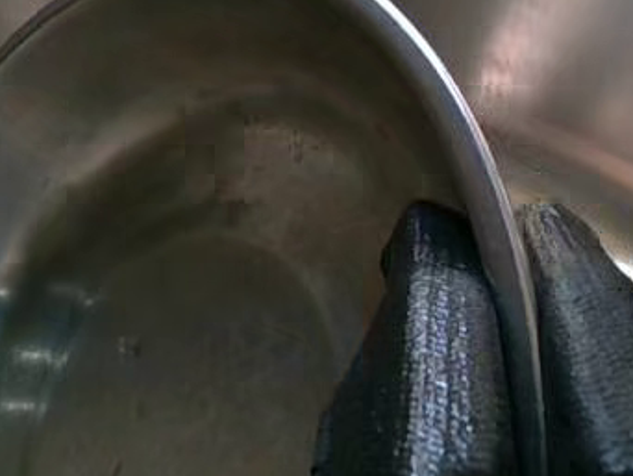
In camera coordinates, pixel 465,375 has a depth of 6.5 centimetres.
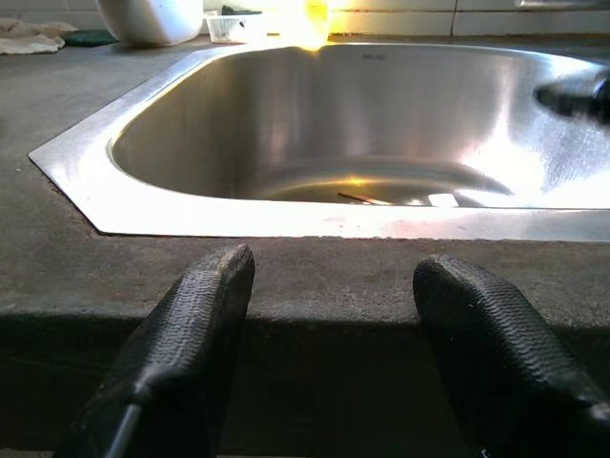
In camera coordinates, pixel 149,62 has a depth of 41.1 centimetres.
